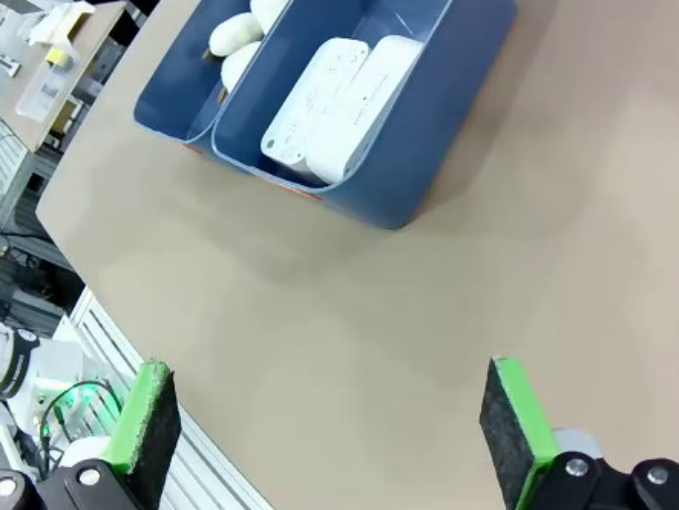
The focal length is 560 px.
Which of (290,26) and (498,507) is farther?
(290,26)

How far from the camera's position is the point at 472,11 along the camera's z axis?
406 mm

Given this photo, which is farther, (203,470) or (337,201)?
(203,470)

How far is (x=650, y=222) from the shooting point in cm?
33.9

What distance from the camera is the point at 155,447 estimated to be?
111 mm

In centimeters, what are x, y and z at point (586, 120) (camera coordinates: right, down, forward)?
(19.2, -10.2, 39.3)

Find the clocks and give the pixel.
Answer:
(313, 103)

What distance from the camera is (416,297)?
42.9 cm

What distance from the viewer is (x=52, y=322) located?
80.75 inches

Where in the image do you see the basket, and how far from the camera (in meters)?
[440,80], 0.408 meters

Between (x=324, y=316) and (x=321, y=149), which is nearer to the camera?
(x=321, y=149)

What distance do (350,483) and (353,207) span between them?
21.1 cm

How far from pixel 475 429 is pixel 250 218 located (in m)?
0.327

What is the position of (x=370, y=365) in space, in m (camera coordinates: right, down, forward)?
(0.024, 0.087, 0.431)

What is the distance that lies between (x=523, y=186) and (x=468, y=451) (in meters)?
0.199

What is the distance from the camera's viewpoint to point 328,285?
0.484 metres

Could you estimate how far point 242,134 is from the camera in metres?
0.528

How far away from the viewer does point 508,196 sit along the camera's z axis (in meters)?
0.412

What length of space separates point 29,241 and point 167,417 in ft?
6.415
